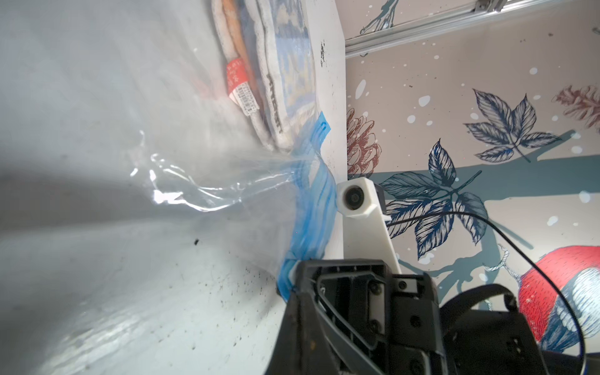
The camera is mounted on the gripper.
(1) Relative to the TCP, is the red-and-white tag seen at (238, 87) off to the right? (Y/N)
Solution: N
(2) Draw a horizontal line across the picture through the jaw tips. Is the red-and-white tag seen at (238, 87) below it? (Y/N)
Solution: N
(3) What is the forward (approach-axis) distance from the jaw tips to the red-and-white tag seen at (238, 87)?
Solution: 11.1 cm
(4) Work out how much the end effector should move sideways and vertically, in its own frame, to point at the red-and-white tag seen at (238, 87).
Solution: 4.5 cm left, 7.6 cm up
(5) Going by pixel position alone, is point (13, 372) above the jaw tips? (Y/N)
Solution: N
